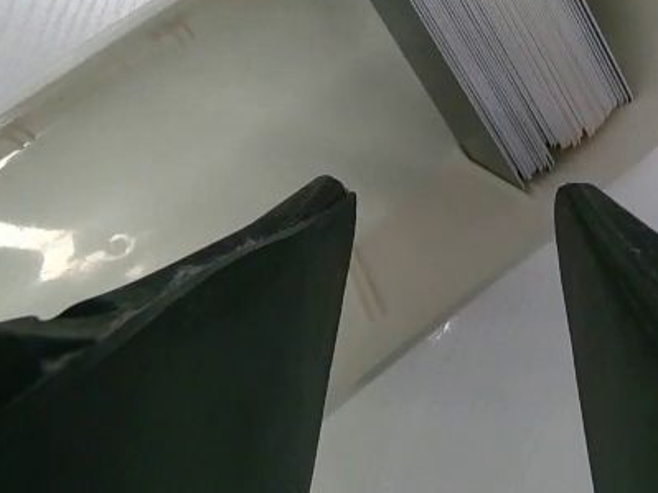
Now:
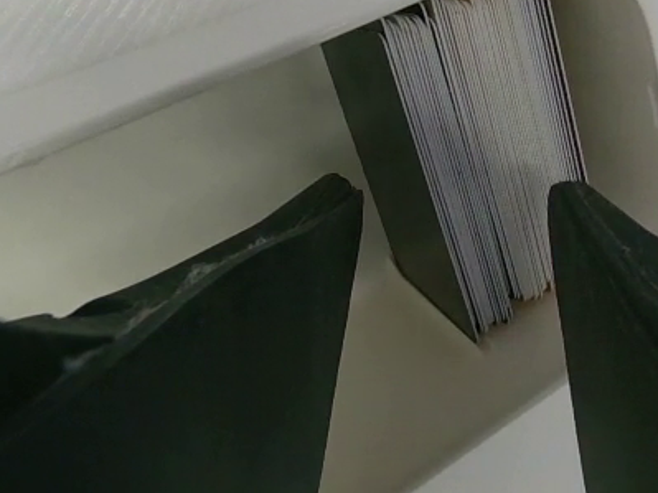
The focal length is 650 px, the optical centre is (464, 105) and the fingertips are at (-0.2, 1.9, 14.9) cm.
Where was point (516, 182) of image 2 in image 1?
[530, 46]
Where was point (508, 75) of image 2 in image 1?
out of view
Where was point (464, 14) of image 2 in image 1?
out of view
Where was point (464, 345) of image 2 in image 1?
[512, 193]
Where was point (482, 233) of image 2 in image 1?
[507, 94]
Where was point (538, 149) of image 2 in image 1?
[543, 8]
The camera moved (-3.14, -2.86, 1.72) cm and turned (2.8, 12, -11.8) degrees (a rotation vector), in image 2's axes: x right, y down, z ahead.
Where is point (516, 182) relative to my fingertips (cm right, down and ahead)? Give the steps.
Match in image 1: (530, 46)
Lens distortion: small
Without the rotation = (530, 46) rotated by (-2.8, -12, 11.8) degrees = (402, 79)
Disparity in x = 402 - 516 = -114 px
Pixels from centre = 402 - 464 = -62 px
Depth = (focal length × move right - pixels from centre × move ahead) / disparity = (650 × (-3.14) - (-62) × 1.72) / (-114) = (-2041 - (-106.64)) / (-114) = -1934.36 / (-114) = 17.0 cm
Right of the camera = (x - centre x) × depth / focal length = (516 - 464) × 17.0 / 650 = 1.4 cm
Down from the camera = (y - centre y) × depth / focal length = (182 - 105) × 17.0 / 650 = 2.0 cm
Offset = (right, down, depth) - fingertips = (1.4, 2.0, 17.0) - (-0.2, 1.9, 14.9) = (1.6, 0.1, 2.1) cm
Would the fingertips close on that exact spot? maybe
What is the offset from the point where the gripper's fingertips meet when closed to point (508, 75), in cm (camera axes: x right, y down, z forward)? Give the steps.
Match in image 1: out of view, so can't triangulate
Estimated depth ≈ 16.3 cm
Right of the camera = (x - centre x) × depth / focal length = (508 - 464) × 16.3 / 650 = 1.1 cm
Down from the camera = (y - centre y) × depth / focal length = (75 - 105) × 16.3 / 650 = -0.8 cm
Offset = (right, down, depth) - fingertips = (1.1, -0.8, 16.3) - (-0.2, 1.9, 14.9) = (1.3, -2.7, 1.4) cm
Would the fingertips close on that exact spot? no
